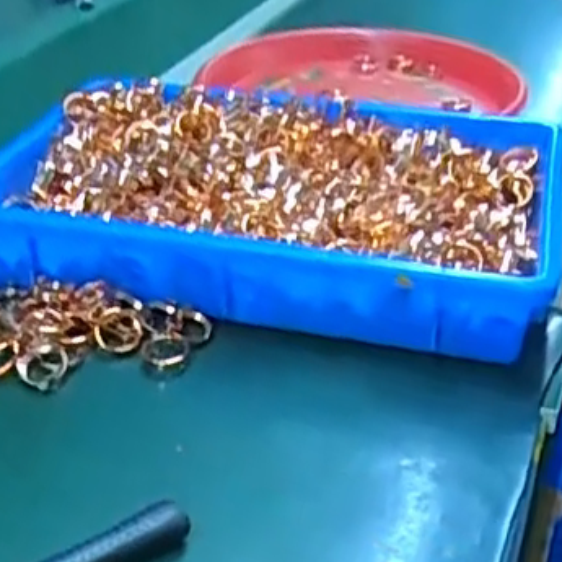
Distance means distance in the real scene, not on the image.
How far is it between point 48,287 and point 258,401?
0.155 m

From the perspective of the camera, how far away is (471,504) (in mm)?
451

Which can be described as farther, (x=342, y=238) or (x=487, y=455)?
(x=342, y=238)

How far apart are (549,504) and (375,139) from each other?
43.8 centimetres

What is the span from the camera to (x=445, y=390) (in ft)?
1.731

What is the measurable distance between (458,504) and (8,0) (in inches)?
36.52

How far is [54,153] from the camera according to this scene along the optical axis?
2.114 ft

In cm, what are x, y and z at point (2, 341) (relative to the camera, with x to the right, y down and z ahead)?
(-15.7, 3.4, 53.6)

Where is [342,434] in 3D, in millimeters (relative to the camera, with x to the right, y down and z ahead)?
(33, 81, 501)

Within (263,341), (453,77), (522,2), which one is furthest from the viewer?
(522,2)

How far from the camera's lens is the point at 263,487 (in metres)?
0.457

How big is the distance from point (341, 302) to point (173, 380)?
0.104 m

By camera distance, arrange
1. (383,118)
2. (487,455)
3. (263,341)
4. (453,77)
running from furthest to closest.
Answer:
(453,77) → (383,118) → (263,341) → (487,455)

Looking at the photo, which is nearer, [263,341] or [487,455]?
[487,455]

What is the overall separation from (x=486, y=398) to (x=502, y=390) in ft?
0.047

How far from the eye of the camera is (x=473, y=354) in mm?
544

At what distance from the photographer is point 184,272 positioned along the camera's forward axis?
554mm

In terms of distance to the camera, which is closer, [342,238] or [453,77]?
[342,238]

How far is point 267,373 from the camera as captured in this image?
53.1 cm

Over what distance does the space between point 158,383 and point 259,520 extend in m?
0.119

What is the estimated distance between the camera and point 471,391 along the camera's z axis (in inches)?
20.62

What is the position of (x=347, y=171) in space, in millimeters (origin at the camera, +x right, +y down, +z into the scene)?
(47, -76, 675)

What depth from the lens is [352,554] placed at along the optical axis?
16.64 inches
